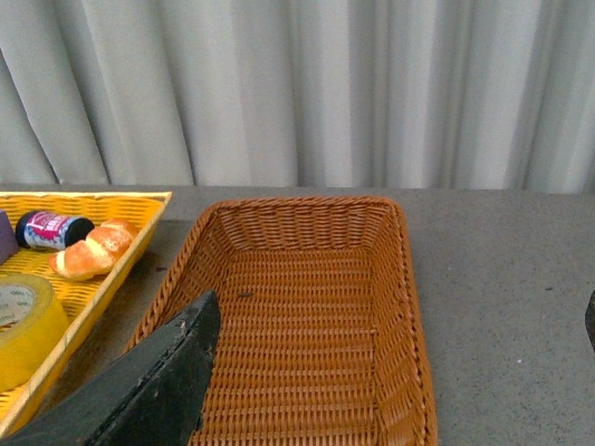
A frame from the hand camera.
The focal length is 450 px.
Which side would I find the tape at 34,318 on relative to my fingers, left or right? left
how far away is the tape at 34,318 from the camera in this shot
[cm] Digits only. 38
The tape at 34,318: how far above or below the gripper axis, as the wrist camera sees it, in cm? down by 21
